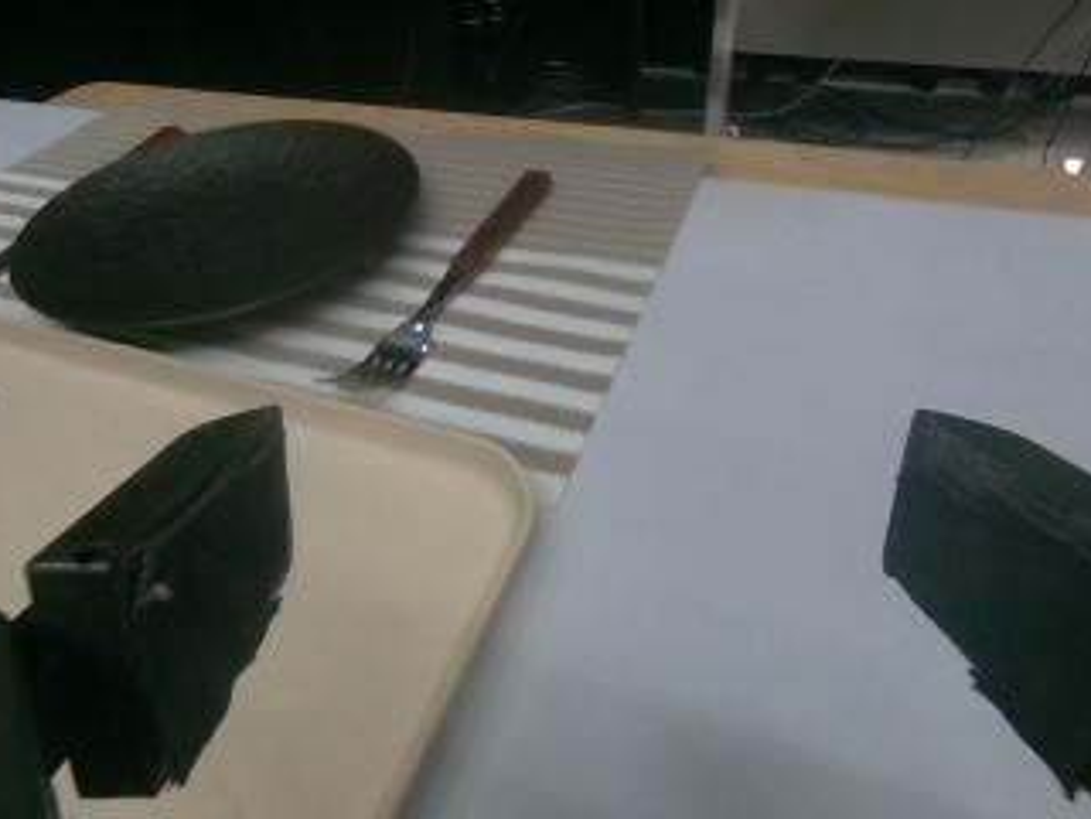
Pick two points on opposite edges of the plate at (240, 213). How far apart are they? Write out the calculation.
Physical span: about 20.4 cm
Edges: (10, 276), (417, 174)
Apparent span = sqrt((417 - 10)^2 + (276 - 174)^2) = 420 px
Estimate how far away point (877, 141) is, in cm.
172.8
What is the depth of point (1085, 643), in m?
0.067
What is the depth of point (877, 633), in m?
0.213
